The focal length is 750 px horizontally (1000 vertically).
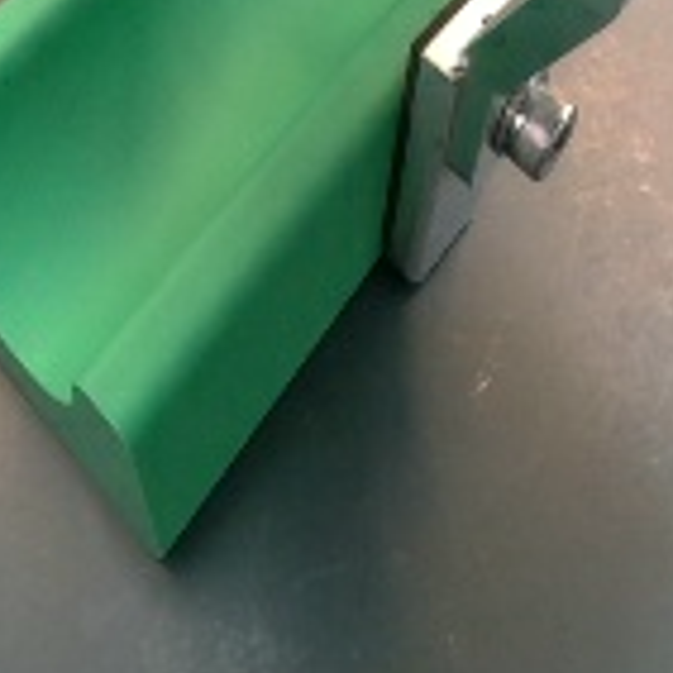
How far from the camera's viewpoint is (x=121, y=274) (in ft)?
0.421

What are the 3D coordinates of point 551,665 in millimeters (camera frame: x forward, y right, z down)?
(113, 30, 35)

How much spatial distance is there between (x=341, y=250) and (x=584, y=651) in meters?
0.059

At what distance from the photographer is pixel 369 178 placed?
4.96 inches

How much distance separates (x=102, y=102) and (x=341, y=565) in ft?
0.246

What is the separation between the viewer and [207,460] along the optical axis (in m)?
0.117

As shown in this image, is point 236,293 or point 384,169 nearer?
point 236,293

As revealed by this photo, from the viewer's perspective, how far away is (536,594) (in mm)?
117

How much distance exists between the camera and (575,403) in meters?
0.130

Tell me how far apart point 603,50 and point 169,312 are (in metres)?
0.110

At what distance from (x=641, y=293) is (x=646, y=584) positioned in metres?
0.040

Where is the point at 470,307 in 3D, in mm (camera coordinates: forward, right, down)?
(136, 24, -4)

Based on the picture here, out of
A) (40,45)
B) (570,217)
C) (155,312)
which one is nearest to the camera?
(155,312)

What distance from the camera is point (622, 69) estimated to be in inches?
6.31

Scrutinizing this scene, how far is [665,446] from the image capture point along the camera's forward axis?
127 millimetres

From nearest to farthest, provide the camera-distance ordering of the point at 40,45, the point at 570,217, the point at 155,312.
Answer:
the point at 155,312 < the point at 40,45 < the point at 570,217

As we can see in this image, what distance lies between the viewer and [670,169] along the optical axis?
0.150 m

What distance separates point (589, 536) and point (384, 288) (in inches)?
1.77

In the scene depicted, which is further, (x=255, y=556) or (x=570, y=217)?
(x=570, y=217)

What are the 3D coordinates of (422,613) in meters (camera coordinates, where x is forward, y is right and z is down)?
(0.115, 0.012, 0.030)

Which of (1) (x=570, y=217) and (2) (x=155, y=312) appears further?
(1) (x=570, y=217)

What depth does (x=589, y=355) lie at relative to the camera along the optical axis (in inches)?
5.25
